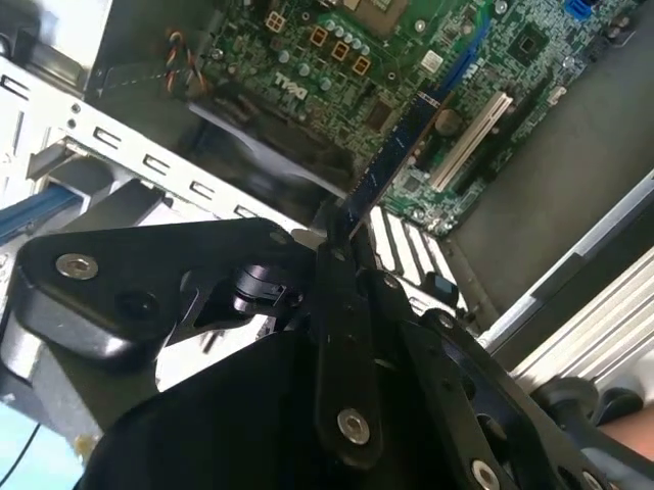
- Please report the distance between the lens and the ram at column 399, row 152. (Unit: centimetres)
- 14 cm.
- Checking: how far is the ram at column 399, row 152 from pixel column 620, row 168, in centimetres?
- 17 cm.
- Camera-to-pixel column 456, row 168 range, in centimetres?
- 32 cm.
